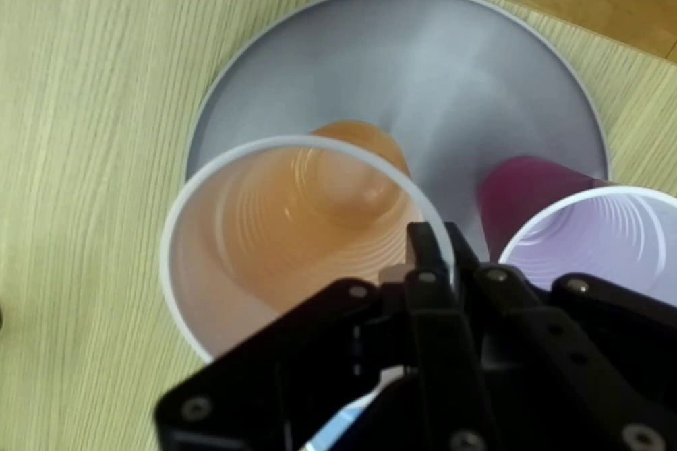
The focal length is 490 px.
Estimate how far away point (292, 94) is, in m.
0.305
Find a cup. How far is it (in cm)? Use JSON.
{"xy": [569, 222], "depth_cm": 31.2}
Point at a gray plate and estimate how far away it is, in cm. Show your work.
Location: (404, 57)
Edge pixels: (231, 60), (607, 162)
Apparent span = √((607 − 231)² + (162 − 60)²) = 390 px
Real span ≈ 23.8 cm
Distance = focal length × real span / apparent span = 490 × 23.8 / 390 = 29.9 cm
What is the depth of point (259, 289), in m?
0.191
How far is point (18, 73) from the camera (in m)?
0.313
